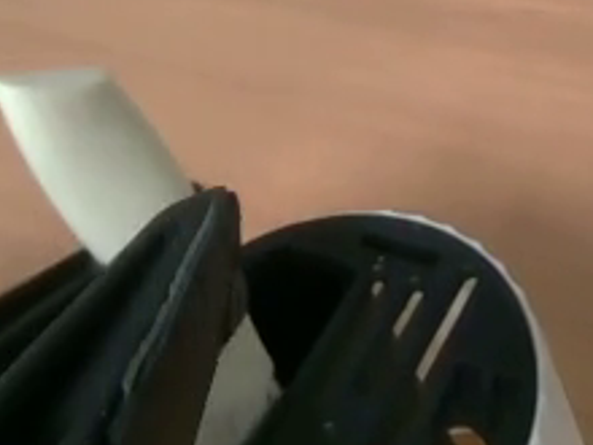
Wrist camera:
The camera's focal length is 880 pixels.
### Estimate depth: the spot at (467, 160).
About 63.0cm.

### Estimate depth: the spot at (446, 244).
About 30.7cm.

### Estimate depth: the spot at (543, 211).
About 57.2cm.

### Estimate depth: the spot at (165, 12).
About 88.4cm.

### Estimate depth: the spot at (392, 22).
About 74.2cm.

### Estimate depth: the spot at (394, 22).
About 74.1cm.

